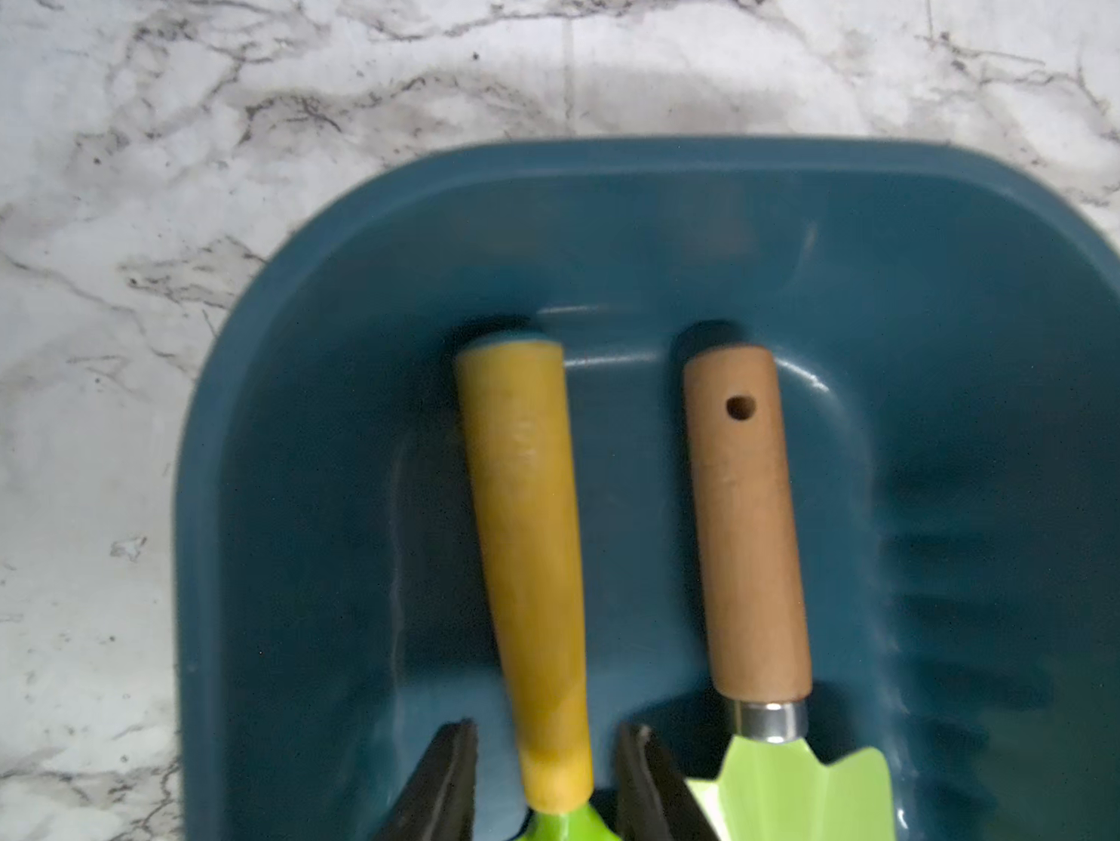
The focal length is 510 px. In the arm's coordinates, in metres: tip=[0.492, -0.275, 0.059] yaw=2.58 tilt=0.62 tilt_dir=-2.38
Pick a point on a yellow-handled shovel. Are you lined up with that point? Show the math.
Yellow-handled shovel: at (525, 548)
Spot straight below the gripper: (527, 711)
Error right in the image ≈ -0.001 m
Error up in the image ≈ 0.035 m
Image right, in the arm's axes = (cos(yaw), sin(yaw)) = (cos(2.58), sin(2.58)) = (-0.846, 0.533)
Image up, in the arm's axes = (-sin(yaw), cos(yaw)) = (-0.533, -0.846)
Move = error right * image right + error up * image up = -0.001 * (-0.846, 0.533) + 0.035 * (-0.533, -0.846) = (-0.018, -0.030) m
Target = tip + move = (0.492, -0.275) + (-0.018, -0.030) = (0.474, -0.305) m
Distance to move = sqrt((-0.018)^2 + (-0.030)^2) = 0.035 m
Lined up (within 0.02 m)? 0.035 >= 0.02, so no
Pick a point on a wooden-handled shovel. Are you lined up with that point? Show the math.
Wooden-handled shovel: at (744, 532)
Spot straight below the gripper: (527, 711)
Error right in the image ≈ 0.052 m
Error up in the image ≈ 0.037 m
Image right, in the arm's axes = (cos(yaw), sin(yaw)) = (cos(2.58), sin(2.58)) = (-0.846, 0.533)
Image up, in the arm's axes = (-sin(yaw), cos(yaw)) = (-0.533, -0.846)
Move = error right * image right + error up * image up = 0.052 * (-0.846, 0.533) + 0.037 * (-0.533, -0.846) = (-0.064, -0.004) m
Target = tip + move = (0.492, -0.275) + (-0.064, -0.004) = (0.428, -0.279) m
Distance to move = sqrt((-0.064)^2 + (-0.004)^2) = 0.064 m
Lined up (within 0.02 m)? 0.064 >= 0.02, so no
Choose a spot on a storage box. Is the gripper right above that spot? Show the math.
Storage box: at (986, 313)
Spot straight below the gripper: (527, 711)
Error right in the image ≈ 0.091 m
Error up in the image ≈ 0.079 m
Image right, in the arm's axes = (cos(yaw), sin(yaw)) = (cos(2.58), sin(2.58)) = (-0.846, 0.533)
Image up, in the arm's axes = (-sin(yaw), cos(yaw)) = (-0.533, -0.846)
Move = error right * image right + error up * image up = 0.091 * (-0.846, 0.533) + 0.079 * (-0.533, -0.846) = (-0.119, -0.018) m
Target = tip + move = (0.492, -0.275) + (-0.119, -0.018) = (0.373, -0.293) m
Distance to move = sqrt((-0.119)^2 + (-0.018)^2) = 0.120 m
Lined up (within 0.02 m)? 0.120 >= 0.02, so no
